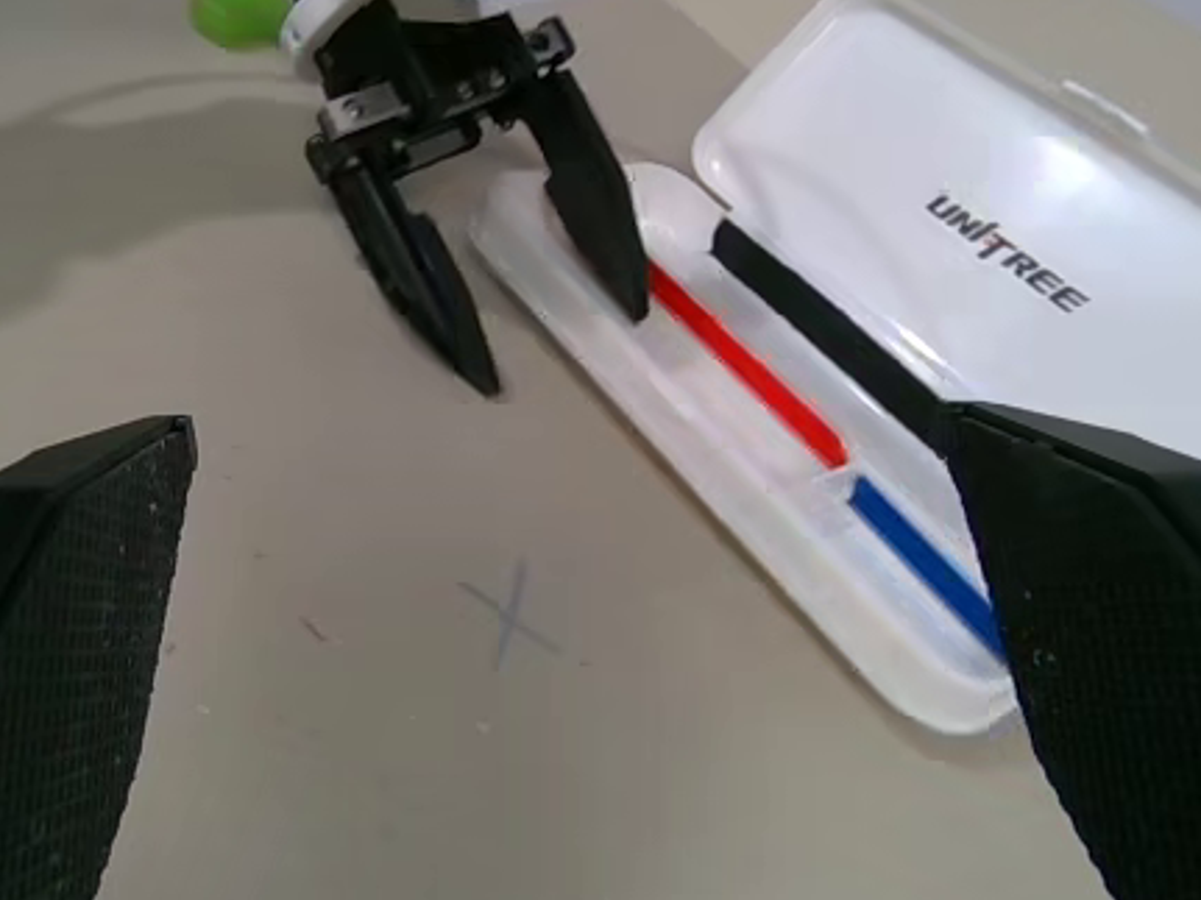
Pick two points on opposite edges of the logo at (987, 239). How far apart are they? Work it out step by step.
True size ≈ 5.1 cm
Opposite edges: (937, 199), (1074, 309)
Apparent size = √((1074 - 937)² + (309 - 199)²) = 176 px
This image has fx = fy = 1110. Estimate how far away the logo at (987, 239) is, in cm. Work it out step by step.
Depth = focal length × true size / apparent size = 1110 × 5.1 / 176 = 32.2 cm
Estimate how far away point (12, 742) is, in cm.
6.5
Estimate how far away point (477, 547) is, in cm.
25.7
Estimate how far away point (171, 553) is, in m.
0.098
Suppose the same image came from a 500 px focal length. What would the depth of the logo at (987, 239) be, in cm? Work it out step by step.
Depth = focal length × true size / apparent size = 500 × 5.1 / 176 = 14.5 cm
